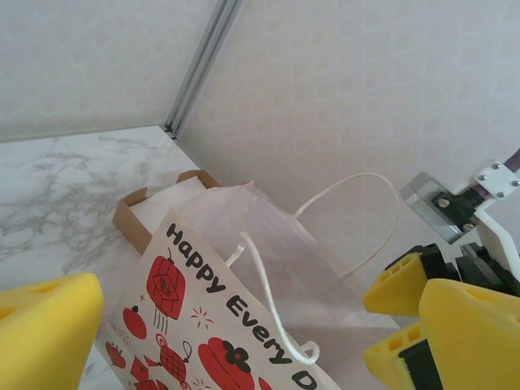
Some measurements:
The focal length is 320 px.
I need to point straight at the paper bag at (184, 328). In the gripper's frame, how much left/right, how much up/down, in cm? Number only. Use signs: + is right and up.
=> [-7, -17]
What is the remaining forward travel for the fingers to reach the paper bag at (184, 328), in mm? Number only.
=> 115
